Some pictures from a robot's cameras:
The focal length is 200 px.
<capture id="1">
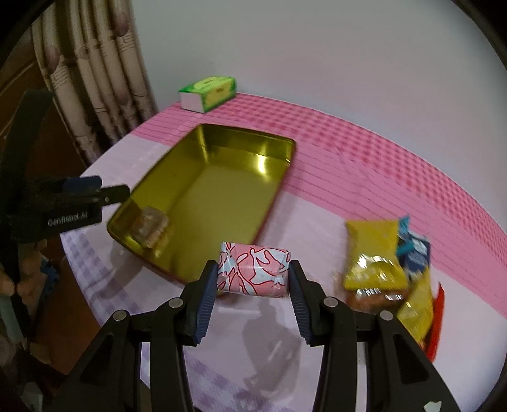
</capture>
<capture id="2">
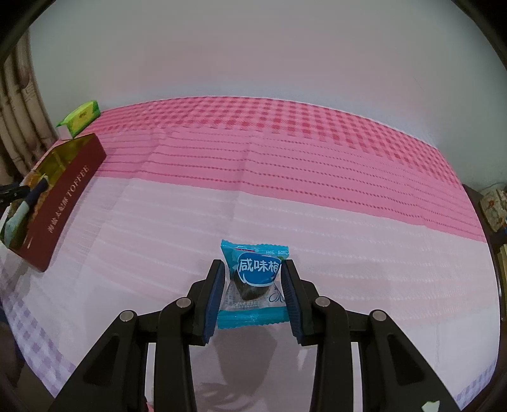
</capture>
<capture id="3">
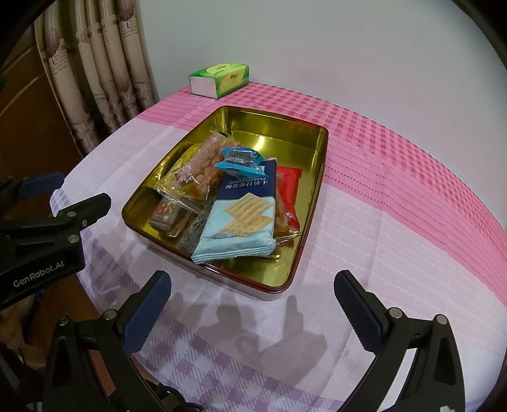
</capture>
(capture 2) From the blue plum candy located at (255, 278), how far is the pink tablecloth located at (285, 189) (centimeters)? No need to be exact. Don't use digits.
Thirteen centimetres.
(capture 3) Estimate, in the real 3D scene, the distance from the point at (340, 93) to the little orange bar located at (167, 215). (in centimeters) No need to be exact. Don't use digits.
Forty-seven centimetres.
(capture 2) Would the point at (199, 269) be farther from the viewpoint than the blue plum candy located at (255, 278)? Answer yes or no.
Yes.
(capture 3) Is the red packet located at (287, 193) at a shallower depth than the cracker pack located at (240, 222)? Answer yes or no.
No.
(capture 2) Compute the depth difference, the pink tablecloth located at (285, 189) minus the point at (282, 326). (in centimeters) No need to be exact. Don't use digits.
Eight centimetres.
